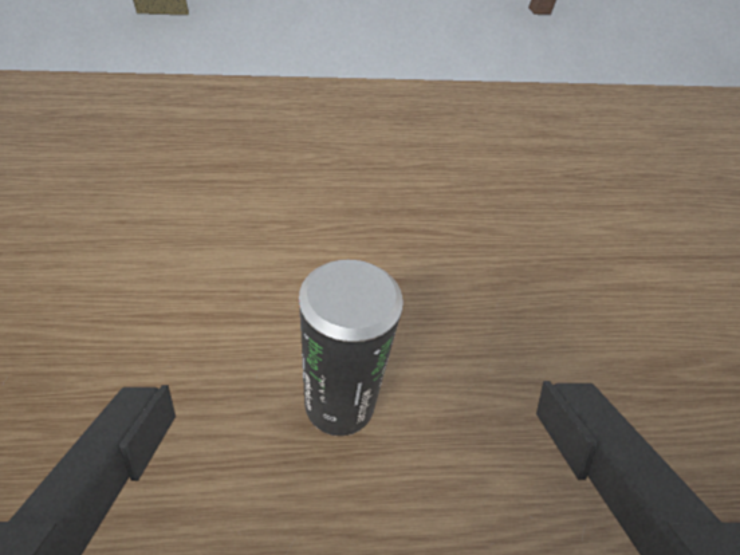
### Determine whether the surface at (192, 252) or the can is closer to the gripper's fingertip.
The can

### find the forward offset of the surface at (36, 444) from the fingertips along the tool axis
Approximately 11.3 centimeters

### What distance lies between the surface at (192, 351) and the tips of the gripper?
Approximately 24.6 centimeters

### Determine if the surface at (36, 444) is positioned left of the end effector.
Yes

